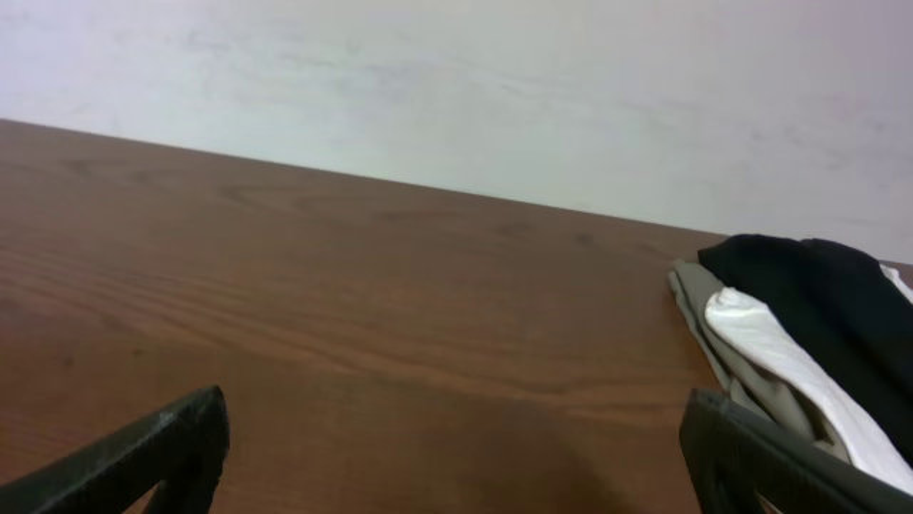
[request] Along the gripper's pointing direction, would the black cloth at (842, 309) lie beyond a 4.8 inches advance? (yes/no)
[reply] yes
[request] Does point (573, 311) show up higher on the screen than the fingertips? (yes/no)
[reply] yes
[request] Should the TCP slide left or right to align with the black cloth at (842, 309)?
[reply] right
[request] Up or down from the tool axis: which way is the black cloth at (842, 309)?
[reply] down
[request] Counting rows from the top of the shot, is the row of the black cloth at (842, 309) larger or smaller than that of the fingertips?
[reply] smaller
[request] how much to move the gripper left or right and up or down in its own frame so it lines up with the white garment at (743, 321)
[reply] right by 9.3 inches; down by 5.2 inches
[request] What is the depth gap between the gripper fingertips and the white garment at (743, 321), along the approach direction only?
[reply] 9.7 inches
